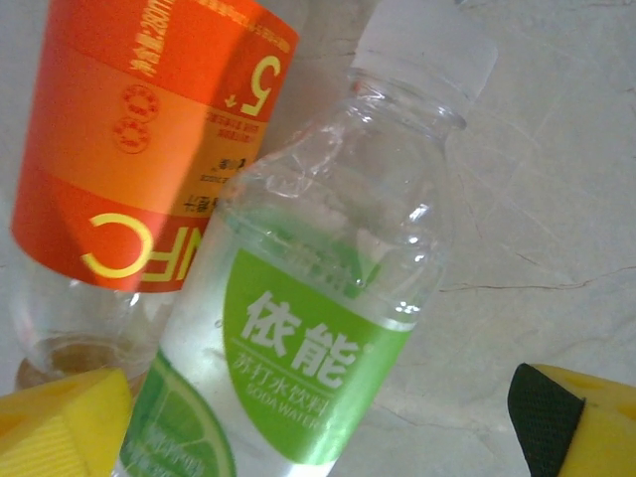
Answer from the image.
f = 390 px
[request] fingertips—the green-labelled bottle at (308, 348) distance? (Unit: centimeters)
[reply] 1.5 cm
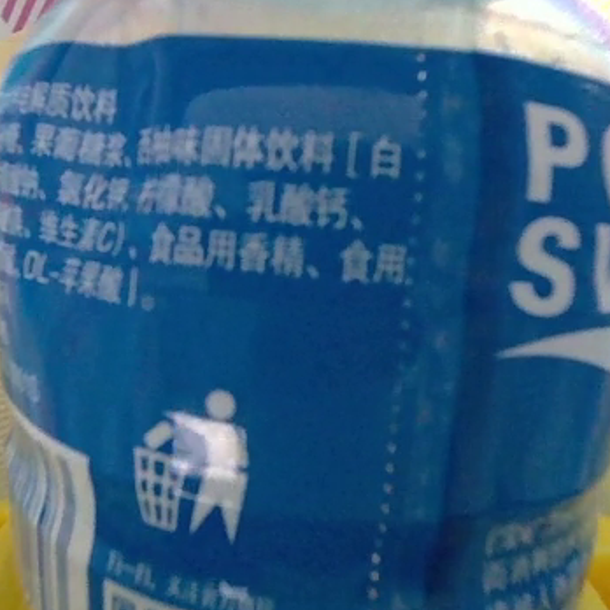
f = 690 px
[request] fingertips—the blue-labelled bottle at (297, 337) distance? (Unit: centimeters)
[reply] 4.6 cm
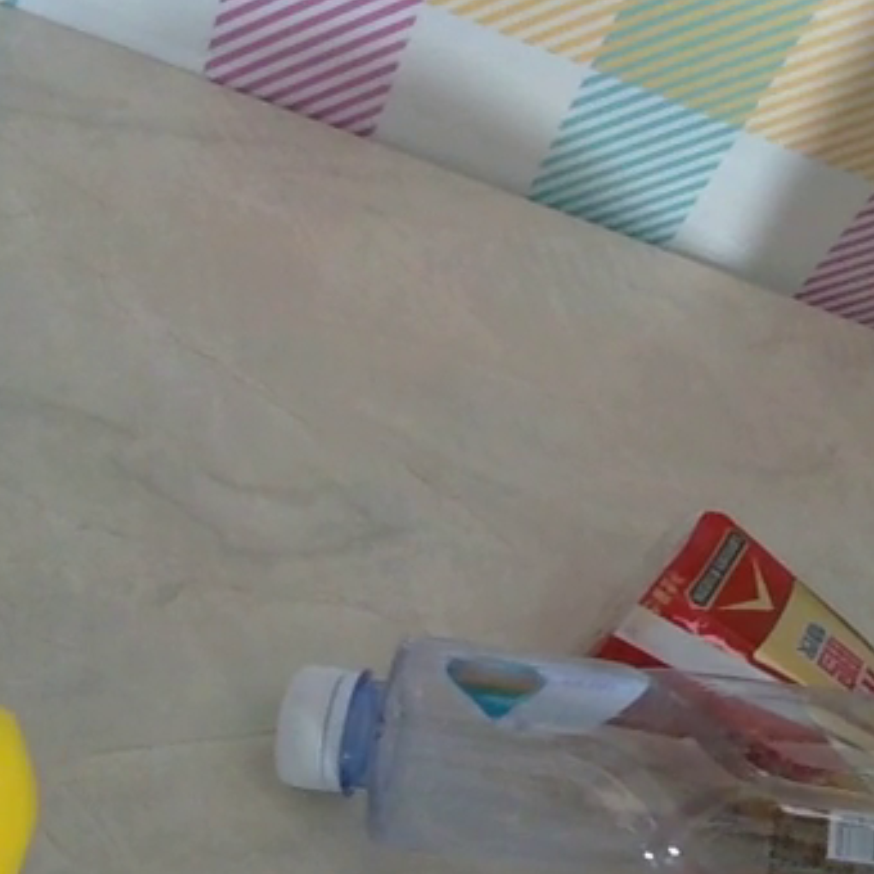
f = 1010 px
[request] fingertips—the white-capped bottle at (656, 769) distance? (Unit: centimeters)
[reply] 17.0 cm
